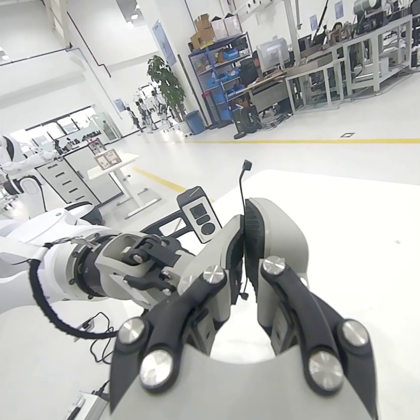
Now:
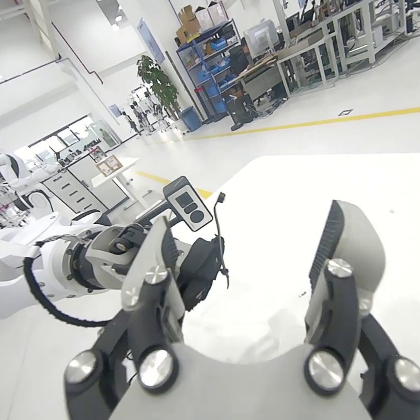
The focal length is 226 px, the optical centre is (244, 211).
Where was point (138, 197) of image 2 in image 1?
[133, 194]
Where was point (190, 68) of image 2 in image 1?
[200, 74]
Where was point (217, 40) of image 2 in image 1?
[229, 50]
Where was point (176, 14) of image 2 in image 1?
[192, 21]
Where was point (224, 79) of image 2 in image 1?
[232, 88]
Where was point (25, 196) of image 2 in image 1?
[17, 180]
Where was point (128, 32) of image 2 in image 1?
[142, 31]
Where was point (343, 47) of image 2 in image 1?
[350, 73]
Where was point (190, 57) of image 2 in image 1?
[202, 63]
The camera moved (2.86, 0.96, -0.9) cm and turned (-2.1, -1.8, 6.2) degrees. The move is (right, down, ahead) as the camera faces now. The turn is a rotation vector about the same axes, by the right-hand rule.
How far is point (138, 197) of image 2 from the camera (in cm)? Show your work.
In image 1: (133, 194)
Lens distortion: small
Corrected for the turn = (133, 194) rotated by (2.1, 1.8, -6.2) degrees = (140, 198)
Parallax in x = 140 − 138 = 2 px, too small to triangulate
Estimated depth ≈ 280.7 cm
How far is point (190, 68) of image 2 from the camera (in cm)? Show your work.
In image 1: (200, 74)
Lens distortion: small
Corrected for the turn = (200, 74) rotated by (2.1, 1.8, -6.2) degrees = (191, 69)
Parallax in x = 191 − 190 = 1 px, too small to triangulate
Estimated depth ≈ 432.7 cm
